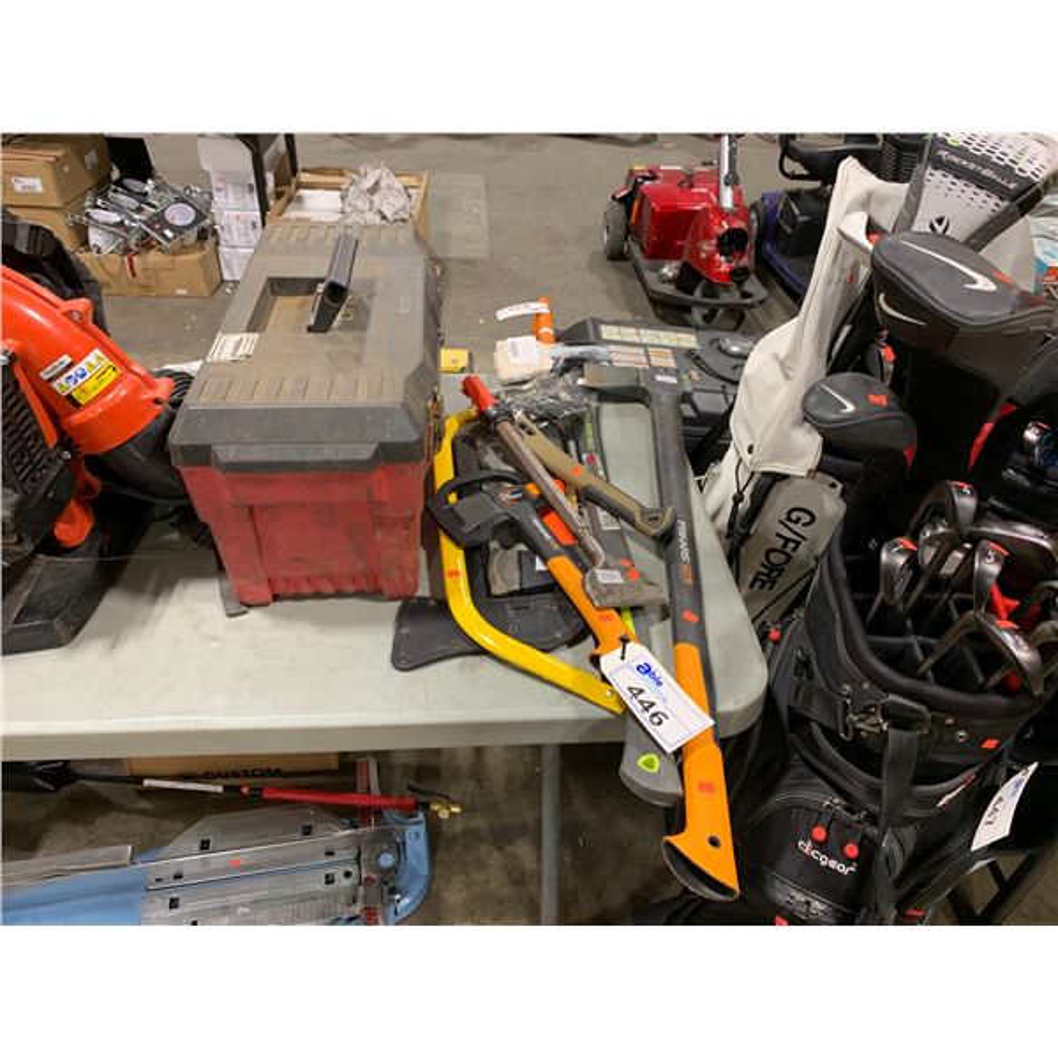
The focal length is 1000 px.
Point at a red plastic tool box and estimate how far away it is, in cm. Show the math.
Position in the image: (318, 418)
Opposite edges: (290, 595), (346, 231)
Span in pixels = √((346 - 290)² + (595 - 231)²) = 368 px
True span ≈ 43.1 cm
Depth = focal length × true span / span in pixels = 1000 × 43.1 / 368 = 117.1 cm
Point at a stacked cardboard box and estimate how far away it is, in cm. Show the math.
Position in the image: (240, 194)
Opposite edges: (237, 279), (240, 143)
Span in pixels = √((240 - 237)² + (279 - 143)²) = 136 px
True span ≈ 41.9 cm
Depth = focal length × true span / span in pixels = 1000 × 41.9 / 136 = 308.1 cm
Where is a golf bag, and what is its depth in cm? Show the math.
Position in the image: (864, 767)
Opposite edges: (850, 923), (871, 563)
Span in pixels = √((871 - 850)² + (923 - 563)²) = 361 px
True span ≈ 43.2 cm
Depth = focal length × true span / span in pixels = 1000 × 43.2 / 361 = 119.7 cm
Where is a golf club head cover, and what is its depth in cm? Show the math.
Position in the image: (953, 341)
Opposite edges: (940, 235), (965, 475)
Span in pixels = √((965 - 940)² + (475 - 235)²) = 241 px
True span ≈ 25.0 cm
Depth = focal length × true span / span in pixels = 1000 × 25.0 / 241 = 103.7 cm
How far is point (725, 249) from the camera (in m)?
2.90
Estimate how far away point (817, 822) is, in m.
1.23
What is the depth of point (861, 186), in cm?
130.5
